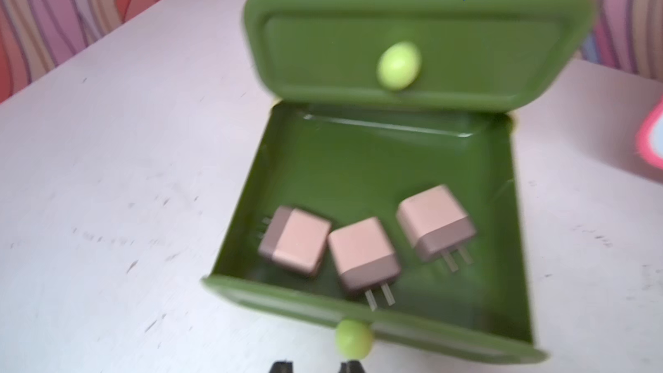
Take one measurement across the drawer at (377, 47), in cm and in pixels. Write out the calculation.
Real size ≈ 18.4 cm
Opposite edges: (251, 47), (575, 49)
Apparent size = √((575 − 251)² + (49 − 47)²) = 324 px
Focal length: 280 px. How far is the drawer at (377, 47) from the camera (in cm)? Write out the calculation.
Depth = focal length × real size ÷ apparent size = 280 × 18.4 ÷ 324 = 15.9 cm
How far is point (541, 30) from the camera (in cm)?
14.4
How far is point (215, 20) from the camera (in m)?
0.411
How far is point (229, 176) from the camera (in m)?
0.276
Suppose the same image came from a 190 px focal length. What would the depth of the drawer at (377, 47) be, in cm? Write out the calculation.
Depth = focal length × real size ÷ apparent size = 190 × 18.4 ÷ 324 = 10.8 cm
